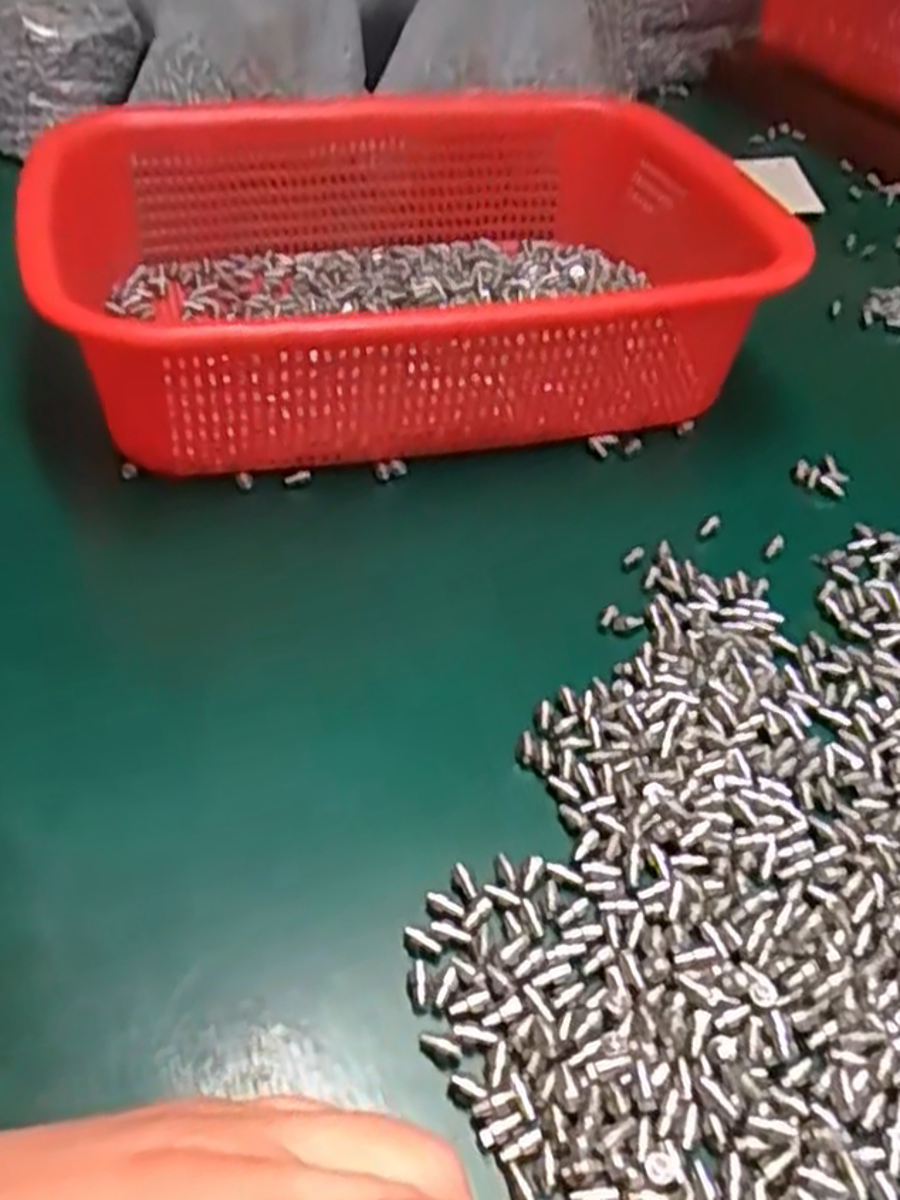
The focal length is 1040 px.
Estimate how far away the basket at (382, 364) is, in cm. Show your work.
Edges: (27, 299), (813, 263)
Physical size ~ 32.7 cm
Apparent size = sqrt((813 - 27)**2 + (299 - 263)**2) = 787 px
Depth = focal length * physical size / apparent size = 1040 * 32.7 / 787 = 43.2 cm
